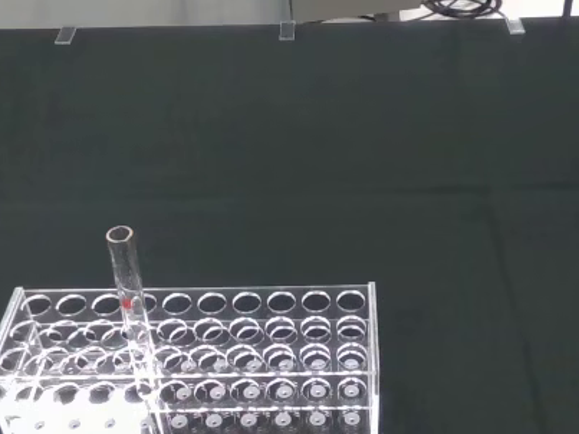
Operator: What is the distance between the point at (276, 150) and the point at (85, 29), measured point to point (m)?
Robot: Straight line: 0.350m.
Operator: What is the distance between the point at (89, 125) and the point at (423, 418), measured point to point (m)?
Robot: Straight line: 0.489m.
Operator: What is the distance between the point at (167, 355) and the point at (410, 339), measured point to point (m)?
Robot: Straight line: 0.187m.
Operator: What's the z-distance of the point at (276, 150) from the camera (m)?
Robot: 0.873m.
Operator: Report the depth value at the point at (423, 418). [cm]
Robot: 61.1cm or so.
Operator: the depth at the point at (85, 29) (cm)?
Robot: Roughly 108.2cm from the viewpoint.
